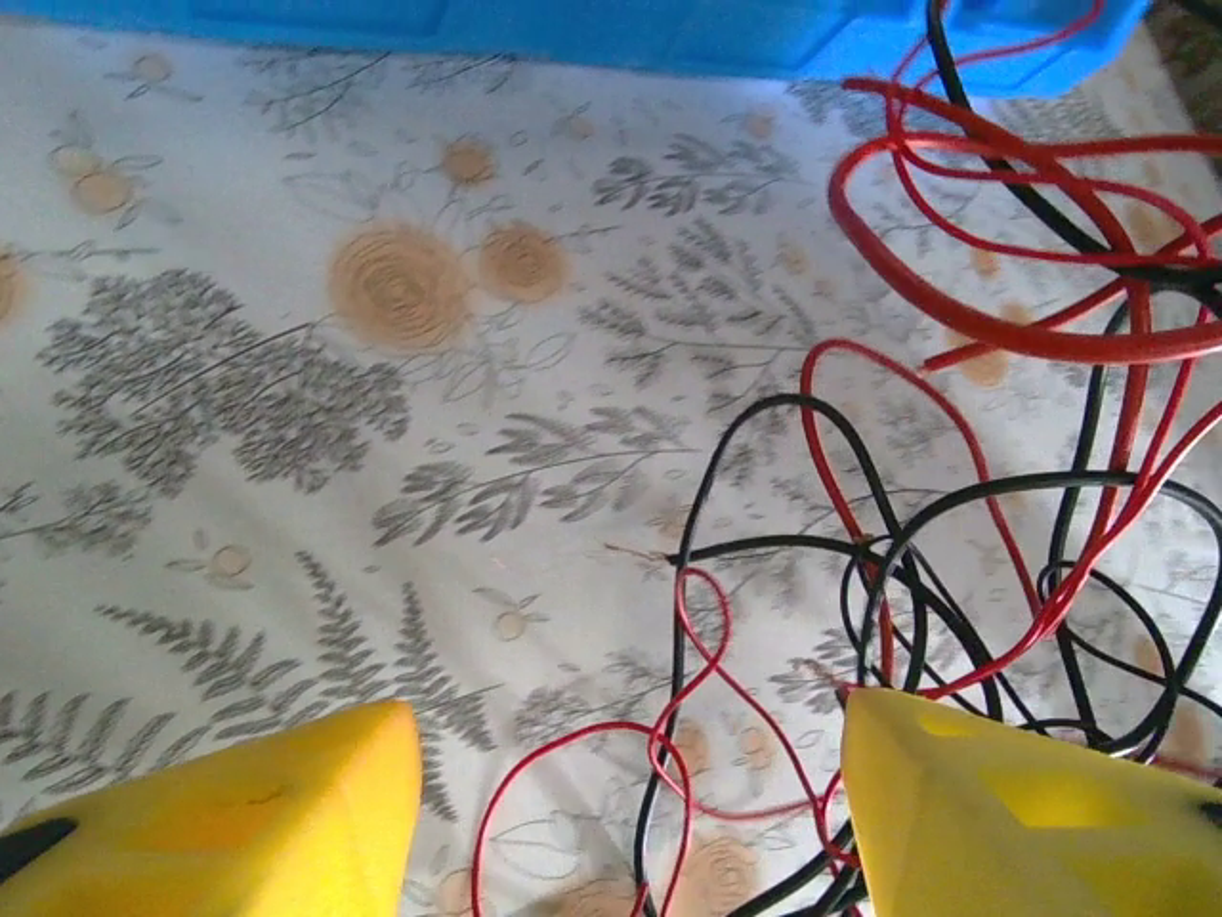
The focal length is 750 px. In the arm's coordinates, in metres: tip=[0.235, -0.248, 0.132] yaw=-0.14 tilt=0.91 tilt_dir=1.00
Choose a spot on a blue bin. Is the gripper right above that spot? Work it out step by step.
Blue bin: at (783, 39)
Spot straight below the gripper: (417, 734)
Error right in the picture: about 0.103 m
Error up in the picture: about 0.239 m
Picture right, in the arm's axes = (cos(yaw), sin(yaw)) = (cos(-0.14), sin(-0.14)) = (0.990, -0.140)
Picture up, in the arm's axes = (-sin(yaw), cos(yaw)) = (0.140, 0.990)
Move = error right * picture right + error up * picture up = 0.103 * (0.990, -0.140) + 0.239 * (0.140, 0.990) = (0.135, 0.222) m
New position = tip + move = (0.235, -0.248) + (0.135, 0.222) = (0.370, -0.026) m
Distance to move = sqrt(0.135^2 + 0.222^2) = 0.260 m
Lined up (within 0.02 m)? 0.260 >= 0.02, so no
